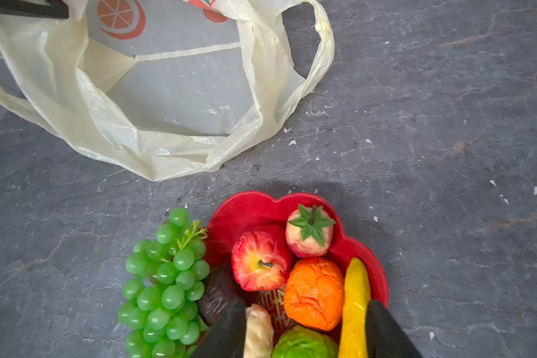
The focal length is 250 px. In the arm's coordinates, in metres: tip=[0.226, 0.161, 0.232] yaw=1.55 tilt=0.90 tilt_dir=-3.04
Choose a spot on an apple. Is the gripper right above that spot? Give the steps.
Apple: at (260, 259)
Where the gripper would land: (330, 295)
Error right in the picture ≈ -0.069 m
Error up in the picture ≈ 0.033 m
Picture right, in the arm's axes = (cos(yaw), sin(yaw)) = (cos(1.55), sin(1.55)) = (0.021, 1.000)
Picture up, in the arm's axes = (-sin(yaw), cos(yaw)) = (-1.000, 0.021)
Move = error right * picture right + error up * picture up = -0.069 * (0.021, 1.000) + 0.033 * (-1.000, 0.021) = (-0.034, -0.068) m
Goal = tip + move = (0.226, 0.161) + (-0.034, -0.068) = (0.192, 0.093) m
Length of the move = sqrt((-0.034)^2 + (-0.068)^2) = 0.076 m
Lined up (within 0.02 m)? 0.076 >= 0.02, so no
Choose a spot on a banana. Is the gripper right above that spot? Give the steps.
Banana: at (354, 316)
Where the gripper would land: (330, 295)
Error right in the picture ≈ 0.022 m
Error up in the picture ≈ -0.016 m
Picture right, in the arm's axes = (cos(yaw), sin(yaw)) = (cos(1.55), sin(1.55)) = (0.021, 1.000)
Picture up, in the arm's axes = (-sin(yaw), cos(yaw)) = (-1.000, 0.021)
Move = error right * picture right + error up * picture up = 0.022 * (0.021, 1.000) + (-0.016) * (-1.000, 0.021) = (0.016, 0.022) m
Goal = tip + move = (0.226, 0.161) + (0.016, 0.022) = (0.242, 0.183) m
Length of the move = sqrt(0.016^2 + 0.022^2) = 0.027 m
Lined up (within 0.02 m)? 0.027 >= 0.02, so no
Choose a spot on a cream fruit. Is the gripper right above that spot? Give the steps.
Cream fruit: at (258, 339)
Where the gripper would land: (330, 295)
Error right in the picture ≈ -0.068 m
Error up in the picture ≈ -0.034 m
Picture right, in the arm's axes = (cos(yaw), sin(yaw)) = (cos(1.55), sin(1.55)) = (0.021, 1.000)
Picture up, in the arm's axes = (-sin(yaw), cos(yaw)) = (-1.000, 0.021)
Move = error right * picture right + error up * picture up = -0.068 * (0.021, 1.000) + (-0.034) * (-1.000, 0.021) = (0.033, -0.069) m
Goal = tip + move = (0.226, 0.161) + (0.033, -0.069) = (0.259, 0.092) m
Length of the move = sqrt(0.033^2 + (-0.069)^2) = 0.076 m
Lined up (within 0.02 m)? 0.076 >= 0.02, so no
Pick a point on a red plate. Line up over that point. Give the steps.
Red plate: at (242, 210)
Where the gripper would land: (330, 295)
Error right in the picture ≈ -0.107 m
Error up in the picture ≈ 0.091 m
Picture right, in the arm's axes = (cos(yaw), sin(yaw)) = (cos(1.55), sin(1.55)) = (0.021, 1.000)
Picture up, in the arm's axes = (-sin(yaw), cos(yaw)) = (-1.000, 0.021)
Move = error right * picture right + error up * picture up = -0.107 * (0.021, 1.000) + 0.091 * (-1.000, 0.021) = (-0.093, -0.105) m
Goal = tip + move = (0.226, 0.161) + (-0.093, -0.105) = (0.133, 0.056) m
Length of the move = sqrt((-0.093)^2 + (-0.105)^2) = 0.140 m
Lined up before the move (within 0.02 m)? 0.140 >= 0.02, so no
